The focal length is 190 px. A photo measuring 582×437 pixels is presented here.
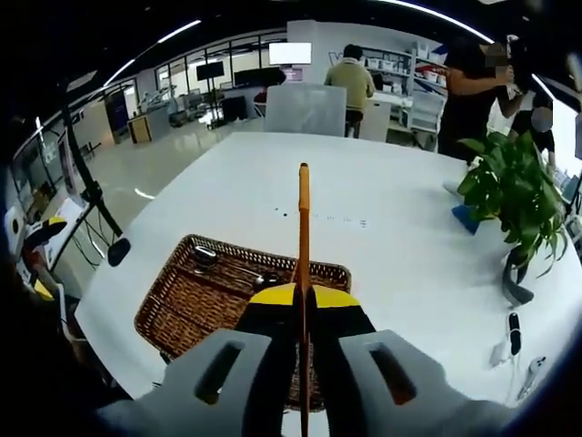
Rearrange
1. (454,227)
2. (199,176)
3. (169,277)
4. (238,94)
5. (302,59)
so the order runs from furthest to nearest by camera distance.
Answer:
(238,94)
(302,59)
(199,176)
(454,227)
(169,277)

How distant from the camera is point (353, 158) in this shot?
0.756 meters

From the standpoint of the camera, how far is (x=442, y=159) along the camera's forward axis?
80.3 centimetres

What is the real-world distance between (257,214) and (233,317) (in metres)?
0.282

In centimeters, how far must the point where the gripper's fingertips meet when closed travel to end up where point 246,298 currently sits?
24.2

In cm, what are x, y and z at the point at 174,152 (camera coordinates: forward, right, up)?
(289.5, -233.8, 92.2)

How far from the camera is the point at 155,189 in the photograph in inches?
79.58

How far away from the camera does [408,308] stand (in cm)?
29.2

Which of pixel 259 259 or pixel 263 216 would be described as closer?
pixel 259 259

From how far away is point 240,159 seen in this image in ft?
2.473

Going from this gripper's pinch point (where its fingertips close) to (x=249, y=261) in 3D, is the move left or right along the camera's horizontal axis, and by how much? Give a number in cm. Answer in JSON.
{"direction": "left", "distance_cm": 11.7}

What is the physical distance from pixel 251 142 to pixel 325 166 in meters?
0.416

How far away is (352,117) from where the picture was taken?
1.968m

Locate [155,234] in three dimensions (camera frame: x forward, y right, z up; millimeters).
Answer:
(428, -413, -90)

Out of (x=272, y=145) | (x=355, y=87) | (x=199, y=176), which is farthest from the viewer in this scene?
(x=355, y=87)

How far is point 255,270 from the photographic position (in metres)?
0.358

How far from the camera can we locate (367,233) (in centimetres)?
45.1

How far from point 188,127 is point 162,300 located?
5116 millimetres

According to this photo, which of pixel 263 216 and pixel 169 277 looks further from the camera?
pixel 263 216

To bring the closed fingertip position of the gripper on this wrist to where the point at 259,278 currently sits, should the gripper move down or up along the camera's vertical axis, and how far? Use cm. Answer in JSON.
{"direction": "down", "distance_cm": 8.6}

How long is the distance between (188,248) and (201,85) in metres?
5.687

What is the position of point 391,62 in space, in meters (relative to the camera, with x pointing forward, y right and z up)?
(3.431, 2.225, 3.465)

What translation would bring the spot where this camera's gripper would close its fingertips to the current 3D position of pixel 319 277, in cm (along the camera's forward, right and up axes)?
(21.9, 2.3, -8.6)

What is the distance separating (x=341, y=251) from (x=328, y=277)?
0.084m

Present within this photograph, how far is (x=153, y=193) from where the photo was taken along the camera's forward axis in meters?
1.967

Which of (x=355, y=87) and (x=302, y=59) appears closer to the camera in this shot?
(x=355, y=87)

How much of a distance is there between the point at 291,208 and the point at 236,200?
16.6 centimetres
